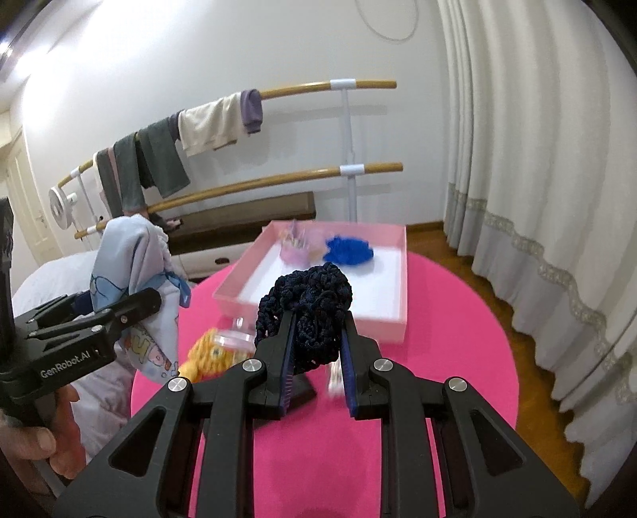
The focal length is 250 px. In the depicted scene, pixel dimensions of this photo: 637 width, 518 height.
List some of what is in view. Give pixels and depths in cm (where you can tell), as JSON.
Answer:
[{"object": "cloth", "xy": [135, 271]}, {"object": "pink box", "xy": [392, 318]}, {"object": "dark navy crocheted scrunchie", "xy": [304, 303], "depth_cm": 11.0}, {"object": "yellow knitted toy", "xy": [209, 352], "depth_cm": 29.4}, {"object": "clear packet", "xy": [234, 339]}]

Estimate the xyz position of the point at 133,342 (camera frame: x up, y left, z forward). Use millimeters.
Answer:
(-66, 146, 149)

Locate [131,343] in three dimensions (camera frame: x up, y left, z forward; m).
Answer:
(-0.067, 0.148, 0.149)

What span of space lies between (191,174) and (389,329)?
1.671 meters

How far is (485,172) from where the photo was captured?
106.8 cm

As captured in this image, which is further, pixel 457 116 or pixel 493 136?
pixel 457 116

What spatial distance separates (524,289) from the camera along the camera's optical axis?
2.901ft

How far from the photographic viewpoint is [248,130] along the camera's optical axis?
1.111 metres

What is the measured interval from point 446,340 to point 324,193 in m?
1.497

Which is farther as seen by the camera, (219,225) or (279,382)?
(219,225)

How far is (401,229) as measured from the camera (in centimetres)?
46.3

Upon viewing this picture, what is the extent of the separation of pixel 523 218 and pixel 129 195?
218.5 cm

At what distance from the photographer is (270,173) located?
1550 millimetres

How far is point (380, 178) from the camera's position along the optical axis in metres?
1.620

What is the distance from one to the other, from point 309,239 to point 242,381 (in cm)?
43.9

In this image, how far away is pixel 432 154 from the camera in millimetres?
1504

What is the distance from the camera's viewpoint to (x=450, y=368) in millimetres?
261

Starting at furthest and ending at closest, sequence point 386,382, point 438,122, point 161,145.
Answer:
point 438,122 > point 161,145 > point 386,382
